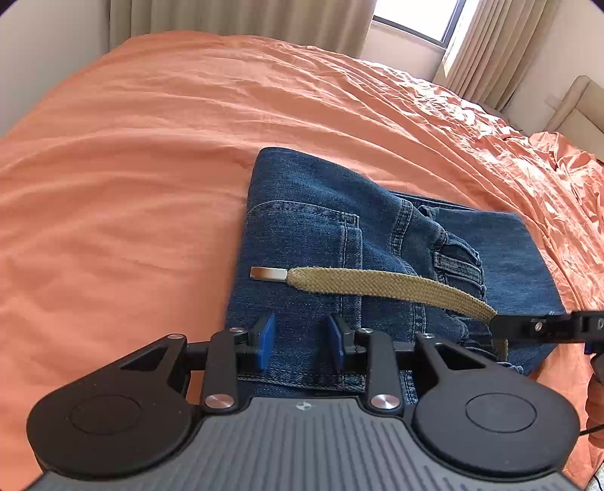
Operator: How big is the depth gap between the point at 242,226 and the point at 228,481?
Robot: about 0.201 m
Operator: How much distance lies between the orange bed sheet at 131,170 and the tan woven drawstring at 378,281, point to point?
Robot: about 0.256 m
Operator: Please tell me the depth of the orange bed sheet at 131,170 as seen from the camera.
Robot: about 0.243 m
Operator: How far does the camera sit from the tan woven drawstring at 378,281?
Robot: about 0.160 m
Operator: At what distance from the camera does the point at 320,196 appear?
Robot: about 0.205 m
